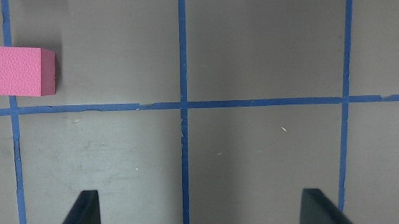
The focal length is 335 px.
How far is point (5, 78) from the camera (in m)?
0.408
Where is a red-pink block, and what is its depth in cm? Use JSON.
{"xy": [22, 71], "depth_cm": 40.8}
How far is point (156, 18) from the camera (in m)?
0.467
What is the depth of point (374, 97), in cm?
49.7
